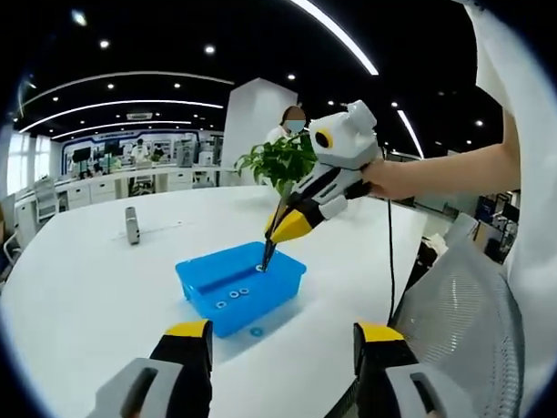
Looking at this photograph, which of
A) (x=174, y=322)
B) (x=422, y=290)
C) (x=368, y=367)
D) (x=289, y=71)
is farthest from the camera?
(x=289, y=71)

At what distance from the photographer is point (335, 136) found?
201mm

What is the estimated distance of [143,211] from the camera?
610 millimetres

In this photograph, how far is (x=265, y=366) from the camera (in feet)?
0.512

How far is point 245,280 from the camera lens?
31.1 centimetres

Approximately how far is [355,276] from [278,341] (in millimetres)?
228

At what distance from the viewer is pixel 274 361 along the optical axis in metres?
0.164

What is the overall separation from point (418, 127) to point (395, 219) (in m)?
3.668

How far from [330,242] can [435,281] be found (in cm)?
31.7

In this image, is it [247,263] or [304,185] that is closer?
[304,185]

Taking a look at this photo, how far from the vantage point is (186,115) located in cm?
440.5

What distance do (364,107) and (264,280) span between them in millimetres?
305

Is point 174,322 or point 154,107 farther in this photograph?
point 154,107

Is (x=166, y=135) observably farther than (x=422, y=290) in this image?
Yes

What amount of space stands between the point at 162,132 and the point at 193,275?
541.8 centimetres

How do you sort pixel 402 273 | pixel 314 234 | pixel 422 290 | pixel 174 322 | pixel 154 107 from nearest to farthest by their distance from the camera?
pixel 174 322, pixel 422 290, pixel 402 273, pixel 314 234, pixel 154 107

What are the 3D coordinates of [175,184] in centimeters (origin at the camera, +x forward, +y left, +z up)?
(245.2, 147.3, 38.3)

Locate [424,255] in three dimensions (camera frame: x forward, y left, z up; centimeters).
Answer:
(73.7, -73.2, -21.2)

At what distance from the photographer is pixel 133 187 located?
146.00 inches

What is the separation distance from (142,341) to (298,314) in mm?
223

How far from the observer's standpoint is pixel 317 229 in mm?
611

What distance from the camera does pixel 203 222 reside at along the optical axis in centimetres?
56.7

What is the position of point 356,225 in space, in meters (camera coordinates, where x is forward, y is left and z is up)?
(0.702, -0.303, -0.060)
